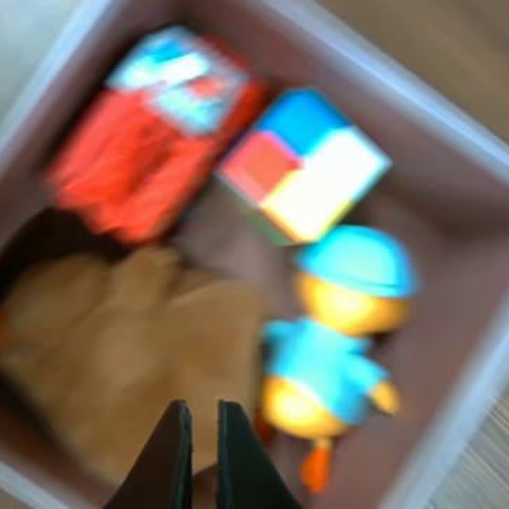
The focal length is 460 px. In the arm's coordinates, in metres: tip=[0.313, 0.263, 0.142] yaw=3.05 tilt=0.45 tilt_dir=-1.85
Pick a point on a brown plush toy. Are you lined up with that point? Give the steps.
Brown plush toy: at (125, 337)
Spot straight below the gripper: (185, 329)
Offset right in the picture ≈ -0.028 m
Offset up in the picture ≈ -0.003 m
Picture right, in the arm's axes = (cos(yaw), sin(yaw)) = (cos(3.05), sin(3.05)) = (-0.996, 0.091)
Picture up, in the arm's axes = (-sin(yaw), cos(yaw)) = (-0.091, -0.996)
Move = offset right · picture right + offset up · picture up = -0.028 · (-0.996, 0.091) + (-0.003) · (-0.091, -0.996) = (0.028, 0.000) m
New position = tip + move = (0.313, 0.263) + (0.028, 0.000) = (0.341, 0.263) m
Distance to move = √(0.028² + 0.000²) = 0.028 m
Lined up (within 0.02 m)? 0.028 ≥ 0.02, so no
